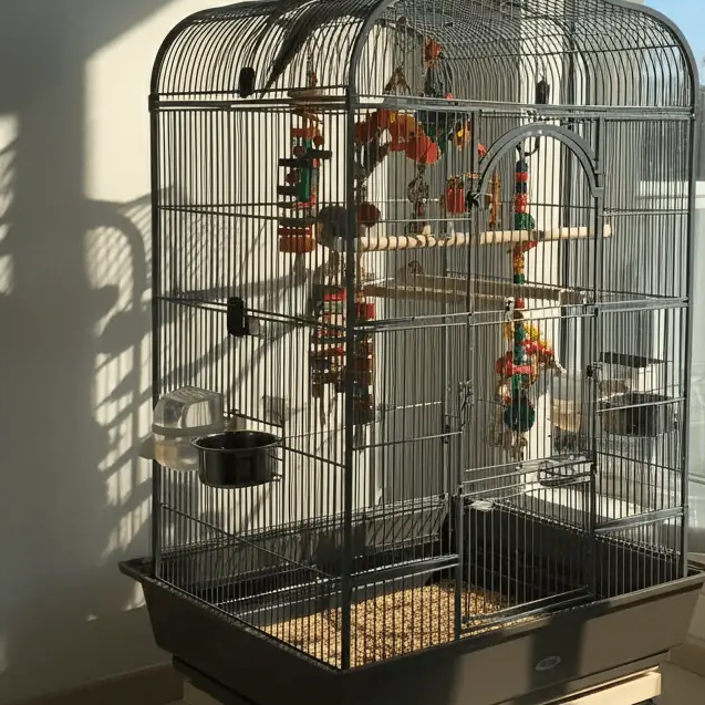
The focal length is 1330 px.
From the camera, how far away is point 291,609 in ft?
8.11

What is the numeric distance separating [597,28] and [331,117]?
549mm

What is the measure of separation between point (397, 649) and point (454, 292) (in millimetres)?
621

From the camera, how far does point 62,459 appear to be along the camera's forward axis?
255 centimetres

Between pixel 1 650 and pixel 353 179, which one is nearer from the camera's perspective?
pixel 353 179

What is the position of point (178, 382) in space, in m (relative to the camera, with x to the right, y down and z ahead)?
(-0.34, 0.06, 2.63)

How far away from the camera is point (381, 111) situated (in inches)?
88.3

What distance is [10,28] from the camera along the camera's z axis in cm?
239

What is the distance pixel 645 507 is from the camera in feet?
8.35

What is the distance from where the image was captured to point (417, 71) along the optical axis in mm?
2750

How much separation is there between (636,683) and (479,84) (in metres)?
1.23

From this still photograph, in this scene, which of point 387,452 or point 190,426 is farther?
point 387,452

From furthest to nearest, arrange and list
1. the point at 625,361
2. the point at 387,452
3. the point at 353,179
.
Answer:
the point at 387,452, the point at 625,361, the point at 353,179

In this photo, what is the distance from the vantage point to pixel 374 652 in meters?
2.25

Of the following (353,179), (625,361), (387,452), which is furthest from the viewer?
(387,452)

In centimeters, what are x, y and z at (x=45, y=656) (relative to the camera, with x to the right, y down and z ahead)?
(-58, 57, 256)

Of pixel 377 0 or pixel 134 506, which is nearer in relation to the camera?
pixel 377 0

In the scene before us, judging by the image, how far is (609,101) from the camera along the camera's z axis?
2740 millimetres

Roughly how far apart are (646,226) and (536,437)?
0.59m

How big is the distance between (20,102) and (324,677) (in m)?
1.16

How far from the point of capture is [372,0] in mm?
2114

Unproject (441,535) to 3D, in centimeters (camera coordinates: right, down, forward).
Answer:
(18, 37, 270)

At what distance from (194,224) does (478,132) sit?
0.58 metres
